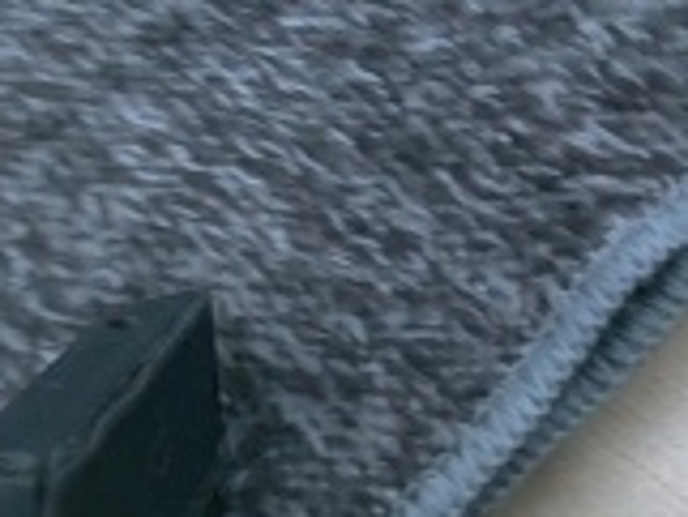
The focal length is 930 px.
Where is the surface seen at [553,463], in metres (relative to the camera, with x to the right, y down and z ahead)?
(0.024, 0.024, 0.106)

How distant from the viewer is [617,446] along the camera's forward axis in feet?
0.34

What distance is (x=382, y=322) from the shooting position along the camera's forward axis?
98 mm

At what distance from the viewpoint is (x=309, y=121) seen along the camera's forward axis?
0.11m

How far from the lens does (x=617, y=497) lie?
10.2 cm

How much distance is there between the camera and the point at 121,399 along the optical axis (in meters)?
0.07

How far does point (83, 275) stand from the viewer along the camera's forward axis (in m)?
0.10

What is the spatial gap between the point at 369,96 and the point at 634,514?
5.7 centimetres

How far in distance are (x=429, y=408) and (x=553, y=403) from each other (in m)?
0.01

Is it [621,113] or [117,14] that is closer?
[621,113]

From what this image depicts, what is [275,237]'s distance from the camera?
99 millimetres

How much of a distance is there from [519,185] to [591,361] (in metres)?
0.02

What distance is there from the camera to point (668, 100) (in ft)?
0.32

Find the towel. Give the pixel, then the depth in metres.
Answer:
[279,53], 0.115 metres

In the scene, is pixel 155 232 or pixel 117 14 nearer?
pixel 155 232

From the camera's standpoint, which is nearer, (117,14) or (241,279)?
(241,279)

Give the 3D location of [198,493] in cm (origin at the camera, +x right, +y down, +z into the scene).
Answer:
(-1.2, 2.0, 8.2)
